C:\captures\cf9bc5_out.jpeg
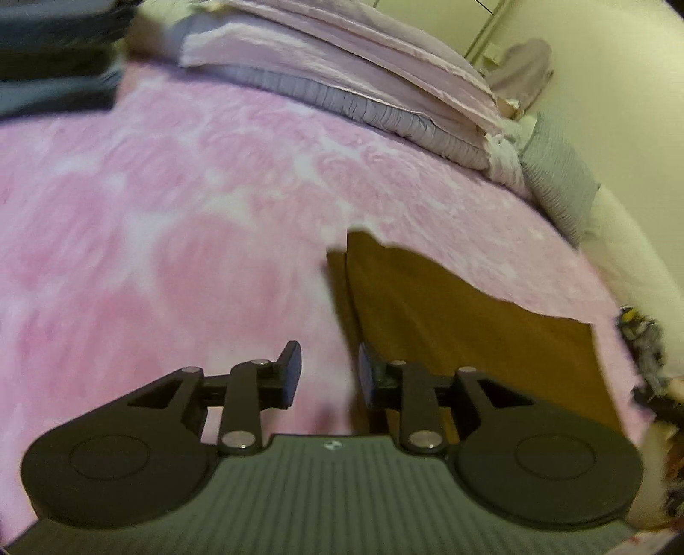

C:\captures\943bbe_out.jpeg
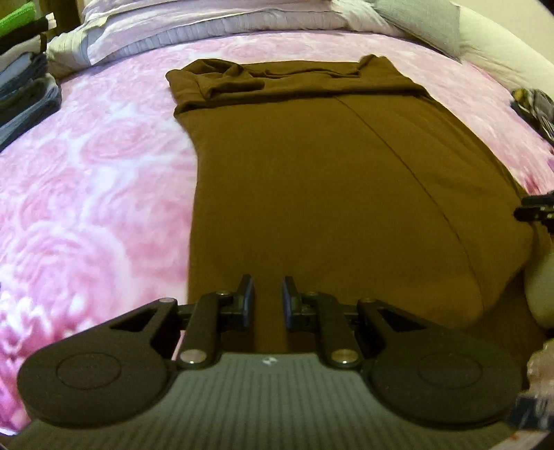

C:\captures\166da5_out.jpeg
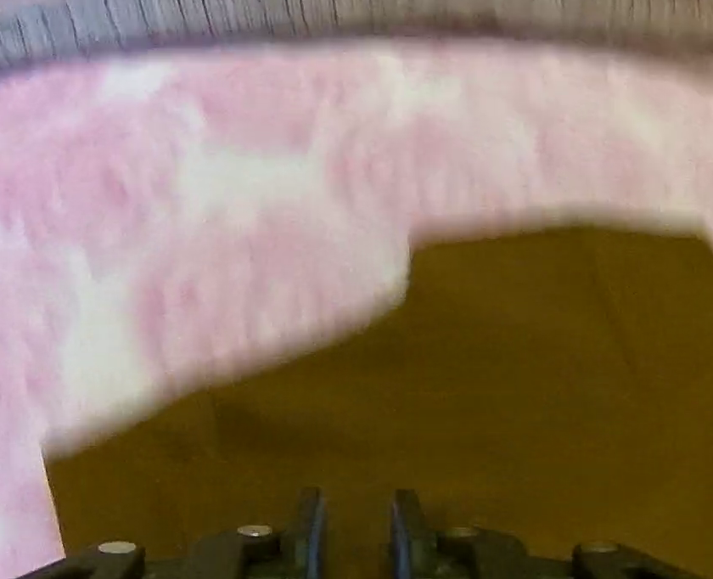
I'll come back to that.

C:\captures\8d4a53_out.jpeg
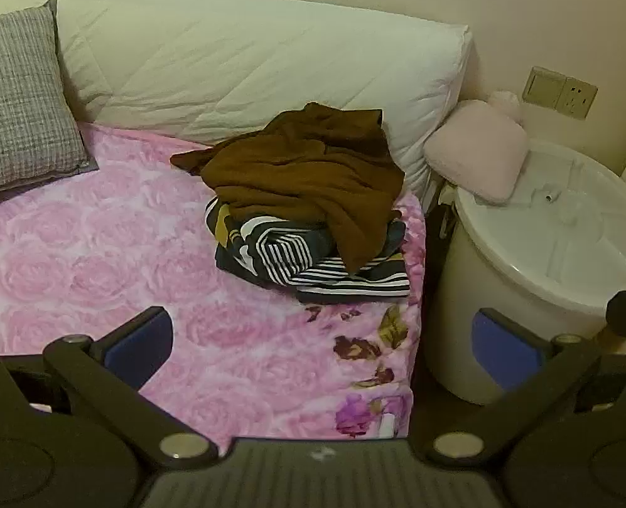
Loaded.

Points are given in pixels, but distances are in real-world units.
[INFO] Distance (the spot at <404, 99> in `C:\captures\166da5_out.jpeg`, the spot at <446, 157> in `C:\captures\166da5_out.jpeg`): 6.2 centimetres
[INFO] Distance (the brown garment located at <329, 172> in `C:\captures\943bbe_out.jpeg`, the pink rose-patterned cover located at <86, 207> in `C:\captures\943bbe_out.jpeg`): 23.2 centimetres
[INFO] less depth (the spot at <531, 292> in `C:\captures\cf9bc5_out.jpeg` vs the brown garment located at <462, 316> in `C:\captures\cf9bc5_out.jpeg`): the brown garment located at <462, 316> in `C:\captures\cf9bc5_out.jpeg`
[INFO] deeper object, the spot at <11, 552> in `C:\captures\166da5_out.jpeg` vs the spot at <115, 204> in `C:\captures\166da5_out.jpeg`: the spot at <115, 204> in `C:\captures\166da5_out.jpeg`
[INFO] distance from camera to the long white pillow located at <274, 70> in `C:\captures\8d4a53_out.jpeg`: 82.2 centimetres
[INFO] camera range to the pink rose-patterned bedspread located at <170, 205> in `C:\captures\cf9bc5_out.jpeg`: 24.3 centimetres
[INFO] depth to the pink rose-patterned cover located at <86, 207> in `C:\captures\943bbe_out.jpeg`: 20.7 centimetres
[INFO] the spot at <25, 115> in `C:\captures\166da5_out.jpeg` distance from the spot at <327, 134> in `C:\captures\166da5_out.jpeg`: 18.6 centimetres
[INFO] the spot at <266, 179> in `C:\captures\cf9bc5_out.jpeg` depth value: 33.2 centimetres
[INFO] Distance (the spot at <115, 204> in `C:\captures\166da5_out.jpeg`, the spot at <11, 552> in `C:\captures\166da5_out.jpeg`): 17.6 centimetres
